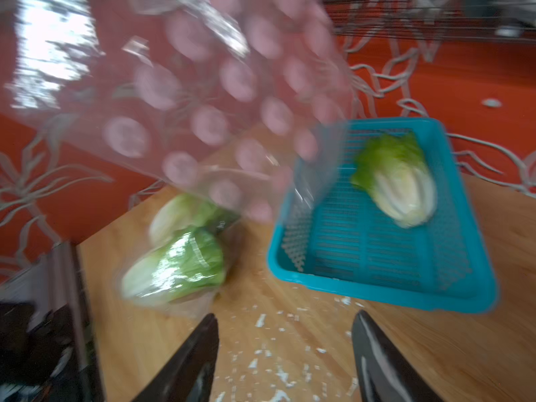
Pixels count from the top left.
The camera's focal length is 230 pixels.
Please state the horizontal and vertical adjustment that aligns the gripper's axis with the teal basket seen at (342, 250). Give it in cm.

9.8 centimeters to the right; 18.0 centimeters down

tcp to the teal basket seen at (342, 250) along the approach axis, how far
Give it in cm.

Roughly 26.7 centimeters

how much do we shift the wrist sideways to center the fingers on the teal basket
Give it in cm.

9.8 centimeters to the right

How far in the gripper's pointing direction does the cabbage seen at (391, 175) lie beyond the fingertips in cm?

Roughly 30.9 centimeters

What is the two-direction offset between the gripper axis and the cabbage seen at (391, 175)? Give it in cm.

18.0 centimeters to the right; 5.8 centimeters down

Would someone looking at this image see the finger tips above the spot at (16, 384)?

Yes

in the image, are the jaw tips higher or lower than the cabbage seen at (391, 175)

Lower

